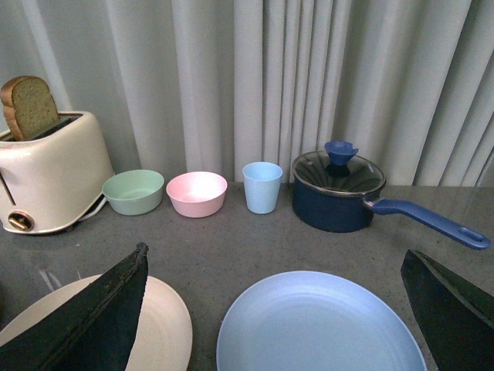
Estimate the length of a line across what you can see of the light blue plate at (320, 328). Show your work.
Physical size ≈ 21.4 cm
Opposite edges: (223, 320), (401, 320)
Size in the image = 401 - 223 = 178 px
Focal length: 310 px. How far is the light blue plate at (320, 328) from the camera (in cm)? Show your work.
Depth = focal length * physical size / size in the image = 310 * 21.4 / 178 = 37.3 cm
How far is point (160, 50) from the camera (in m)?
0.598
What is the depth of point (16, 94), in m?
0.499
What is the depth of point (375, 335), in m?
0.370
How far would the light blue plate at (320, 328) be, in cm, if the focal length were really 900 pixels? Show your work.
Depth = focal length * physical size / size in the image = 900 * 21.4 / 178 = 108.2 cm
